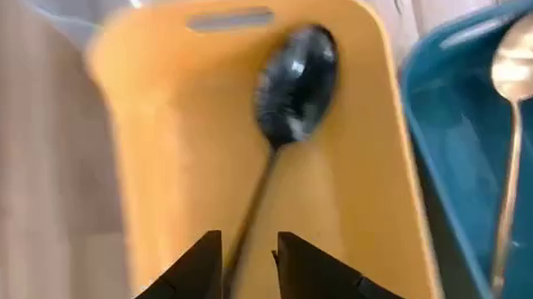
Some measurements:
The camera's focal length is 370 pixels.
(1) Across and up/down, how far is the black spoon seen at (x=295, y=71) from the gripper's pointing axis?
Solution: 3.1 cm to the right, 4.1 cm up
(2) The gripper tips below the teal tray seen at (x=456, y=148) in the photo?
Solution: yes
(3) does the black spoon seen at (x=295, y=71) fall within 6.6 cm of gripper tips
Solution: no
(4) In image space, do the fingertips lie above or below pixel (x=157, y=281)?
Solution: above
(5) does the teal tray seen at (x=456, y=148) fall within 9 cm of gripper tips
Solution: no
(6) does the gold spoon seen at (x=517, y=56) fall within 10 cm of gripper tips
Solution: no
